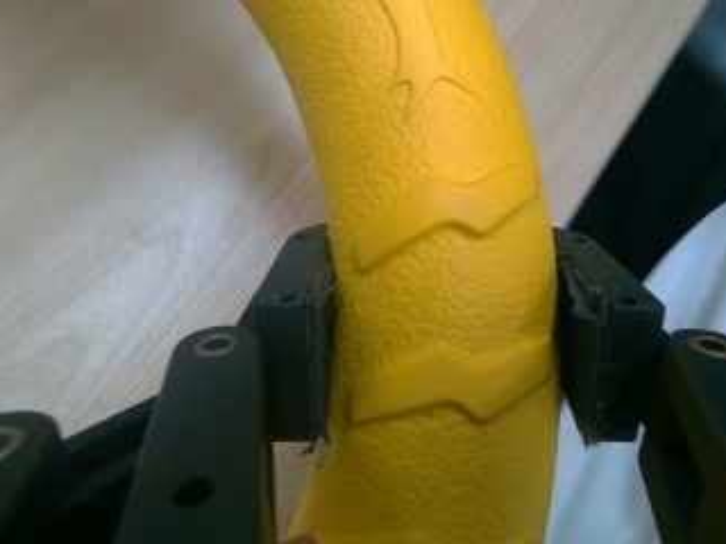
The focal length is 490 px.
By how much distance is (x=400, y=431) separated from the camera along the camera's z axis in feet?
0.27

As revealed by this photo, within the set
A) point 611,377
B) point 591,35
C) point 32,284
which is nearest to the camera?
point 611,377

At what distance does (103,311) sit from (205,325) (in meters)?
0.03

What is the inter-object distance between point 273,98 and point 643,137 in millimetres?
151

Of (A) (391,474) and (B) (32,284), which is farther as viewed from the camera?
(B) (32,284)

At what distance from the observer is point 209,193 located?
15.8 centimetres

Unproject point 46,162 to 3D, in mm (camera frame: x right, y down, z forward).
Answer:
(-92, -32, 151)

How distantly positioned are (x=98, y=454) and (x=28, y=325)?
0.09 meters

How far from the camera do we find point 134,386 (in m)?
0.14

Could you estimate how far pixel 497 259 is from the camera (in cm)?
7.9

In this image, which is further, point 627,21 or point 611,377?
point 627,21

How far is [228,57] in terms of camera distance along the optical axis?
0.17 meters

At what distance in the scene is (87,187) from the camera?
152 millimetres

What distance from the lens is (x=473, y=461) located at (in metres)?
0.08

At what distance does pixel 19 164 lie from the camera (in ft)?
0.49

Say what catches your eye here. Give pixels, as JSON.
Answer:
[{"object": "ring", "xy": [441, 261]}]

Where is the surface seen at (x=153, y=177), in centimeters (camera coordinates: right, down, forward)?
(-6.3, -2.9, 15.6)
